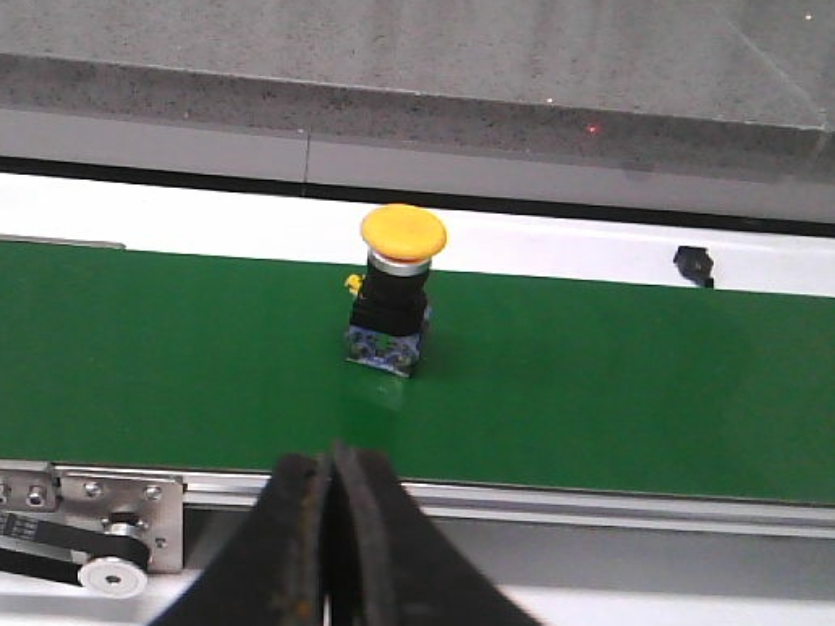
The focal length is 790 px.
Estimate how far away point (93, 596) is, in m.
0.356
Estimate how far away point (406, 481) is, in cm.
33.4
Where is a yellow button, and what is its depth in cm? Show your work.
Location: (400, 232)
Endpoints: (361, 232), (445, 232)
Apparent span = 445 - 361 = 84 px
Real span ~ 3.7 cm
Depth = focal length * real span / apparent span = 790 * 3.7 / 84 = 34.8 cm
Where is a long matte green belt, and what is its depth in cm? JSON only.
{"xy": [70, 353], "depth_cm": 37.2}
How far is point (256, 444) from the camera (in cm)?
34.1
